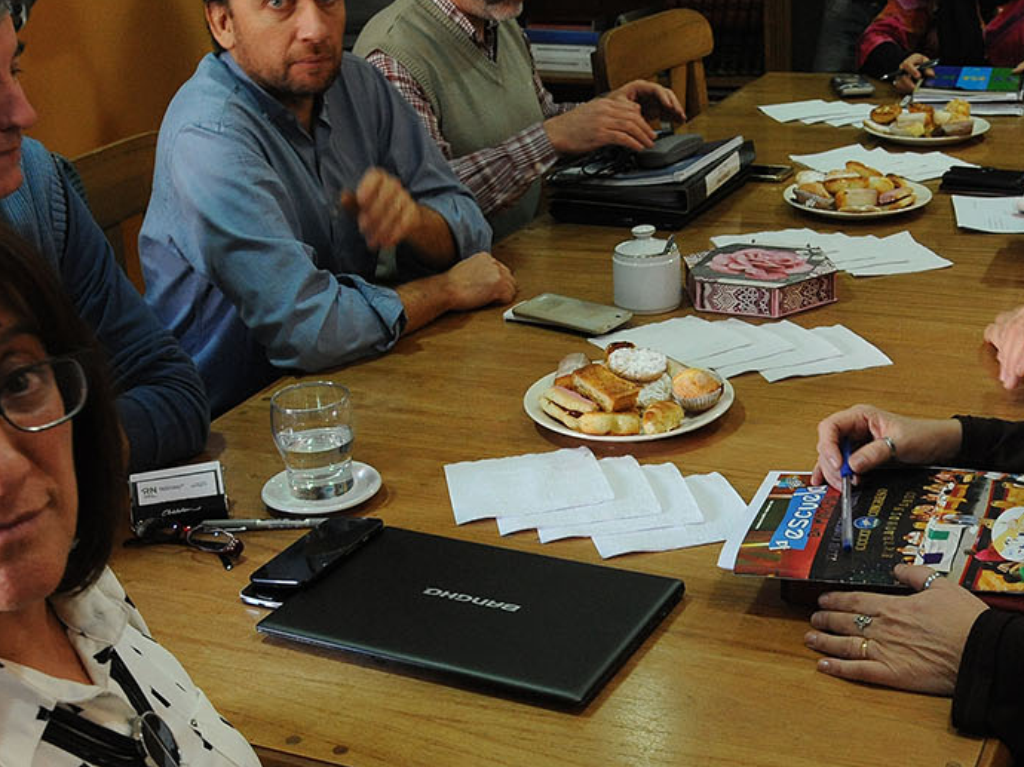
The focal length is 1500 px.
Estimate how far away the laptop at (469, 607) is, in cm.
134.1
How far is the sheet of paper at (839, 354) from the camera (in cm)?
192.8
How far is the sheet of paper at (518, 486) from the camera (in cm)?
159.5
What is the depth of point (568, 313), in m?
2.088
